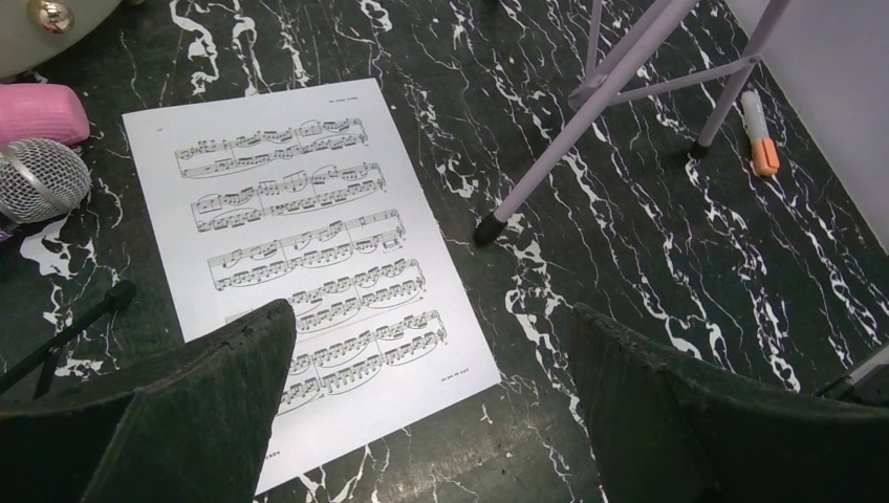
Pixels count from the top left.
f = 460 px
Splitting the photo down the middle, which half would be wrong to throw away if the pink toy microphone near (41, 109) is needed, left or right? left
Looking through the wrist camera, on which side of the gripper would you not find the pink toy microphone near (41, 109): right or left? right
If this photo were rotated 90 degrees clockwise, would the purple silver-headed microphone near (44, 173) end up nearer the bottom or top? top
